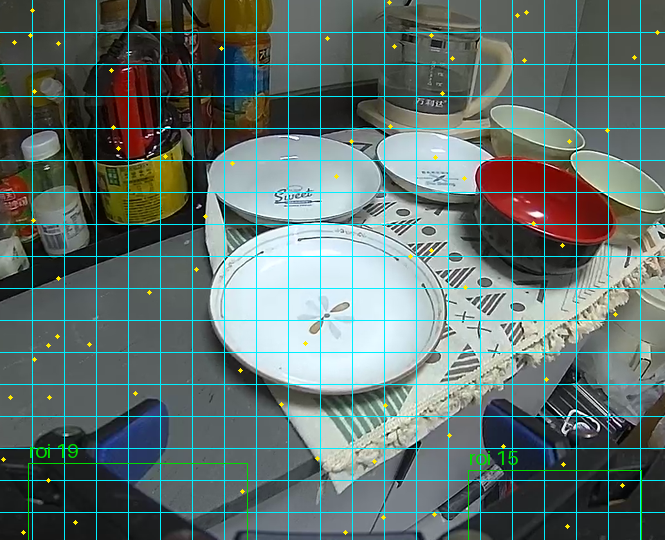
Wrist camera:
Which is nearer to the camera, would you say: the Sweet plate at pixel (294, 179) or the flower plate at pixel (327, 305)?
The flower plate, I think.
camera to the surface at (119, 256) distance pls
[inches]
18.9 in.
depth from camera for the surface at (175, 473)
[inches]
Estimated at 12.2 in.
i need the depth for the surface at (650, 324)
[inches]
Maybe 35.9 in.
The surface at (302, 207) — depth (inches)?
I'd estimate 21.8 in.
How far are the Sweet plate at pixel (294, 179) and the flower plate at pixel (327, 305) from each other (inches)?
~8.8 in
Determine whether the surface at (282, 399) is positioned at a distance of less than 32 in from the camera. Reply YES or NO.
YES.
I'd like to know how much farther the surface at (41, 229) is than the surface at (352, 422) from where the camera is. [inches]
About 3.2 in.
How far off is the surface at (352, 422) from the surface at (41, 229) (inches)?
About 14.2 in, straight-line.
